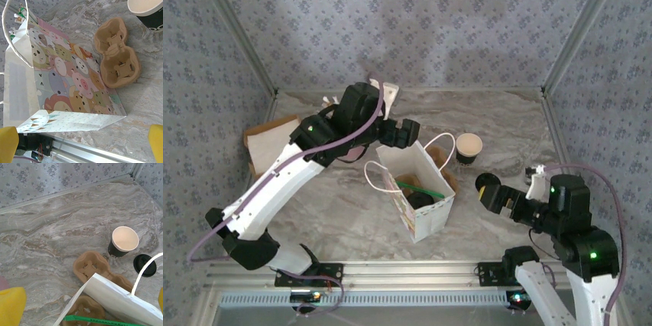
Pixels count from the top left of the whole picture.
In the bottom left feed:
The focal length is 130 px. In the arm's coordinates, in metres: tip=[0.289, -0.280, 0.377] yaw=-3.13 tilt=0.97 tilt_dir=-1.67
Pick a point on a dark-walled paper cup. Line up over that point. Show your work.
Dark-walled paper cup: at (124, 241)
Where the gripper would land: (73, 314)
Error right in the picture: about 0.139 m
Error up in the picture: about 0.201 m
Picture right, in the arm's axes = (cos(yaw), sin(yaw)) = (cos(-3.13), sin(-3.13)) = (-1.000, -0.012)
Picture up, in the arm's axes = (-sin(yaw), cos(yaw)) = (0.012, -1.000)
Move = error right * picture right + error up * picture up = 0.139 * (-1.000, -0.012) + 0.201 * (0.012, -1.000) = (-0.137, -0.203) m
Goal = tip + move = (0.289, -0.280) + (-0.137, -0.203) = (0.152, -0.483) m
Length of the move = sqrt((-0.137)^2 + (-0.203)^2) = 0.245 m
Lined up to begin with (within 0.02 m)? 0.245 >= 0.02, so no
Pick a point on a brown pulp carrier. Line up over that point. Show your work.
Brown pulp carrier: at (85, 310)
Where the gripper would land: (73, 314)
Error right in the picture: about 0.035 m
Error up in the picture: about 0.010 m
Picture right, in the arm's axes = (cos(yaw), sin(yaw)) = (cos(-3.13), sin(-3.13)) = (-1.000, -0.012)
Picture up, in the arm's axes = (-sin(yaw), cos(yaw)) = (0.012, -1.000)
Move = error right * picture right + error up * picture up = 0.035 * (-1.000, -0.012) + 0.010 * (0.012, -1.000) = (-0.035, -0.010) m
Goal = tip + move = (0.289, -0.280) + (-0.035, -0.010) = (0.254, -0.290) m
Length of the move = sqrt((-0.035)^2 + (-0.010)^2) = 0.036 m
Lined up to begin with (within 0.02 m)? 0.036 >= 0.02, so no
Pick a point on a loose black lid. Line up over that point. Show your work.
Loose black lid: at (141, 261)
Where the gripper would land: (73, 314)
Error right in the picture: about 0.237 m
Error up in the picture: about 0.177 m
Picture right, in the arm's axes = (cos(yaw), sin(yaw)) = (cos(-3.13), sin(-3.13)) = (-1.000, -0.012)
Picture up, in the arm's axes = (-sin(yaw), cos(yaw)) = (0.012, -1.000)
Move = error right * picture right + error up * picture up = 0.237 * (-1.000, -0.012) + 0.177 * (0.012, -1.000) = (-0.235, -0.180) m
Goal = tip + move = (0.289, -0.280) + (-0.235, -0.180) = (0.054, -0.460) m
Length of the move = sqrt((-0.235)^2 + (-0.180)^2) = 0.296 m
Lined up to begin with (within 0.02 m)? 0.296 >= 0.02, so no
